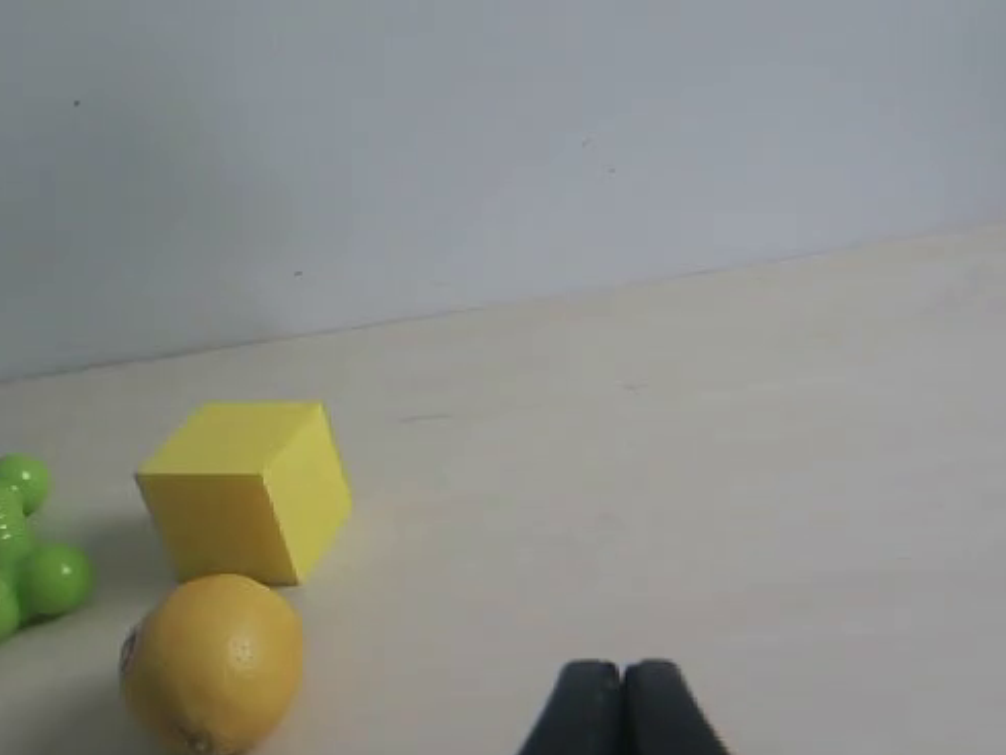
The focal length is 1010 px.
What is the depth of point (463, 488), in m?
0.49
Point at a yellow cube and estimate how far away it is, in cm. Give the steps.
Location: (247, 492)
Edges: (143, 496), (349, 491)
Apparent size = sqrt((349 - 143)^2 + (496 - 491)^2) = 206 px
Actual size ≈ 8.7 cm
Distance = focal length * actual size / apparent size = 1010 * 8.7 / 206 = 42.7 cm
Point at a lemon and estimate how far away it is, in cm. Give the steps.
Location: (214, 657)
Edges: (158, 607), (275, 723)
Apparent size = sqrt((275 - 158)^2 + (723 - 607)^2) = 165 px
Actual size ≈ 5.6 cm
Distance = focal length * actual size / apparent size = 1010 * 5.6 / 165 = 34.3 cm
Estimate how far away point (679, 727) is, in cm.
9.8
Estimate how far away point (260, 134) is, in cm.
59.5
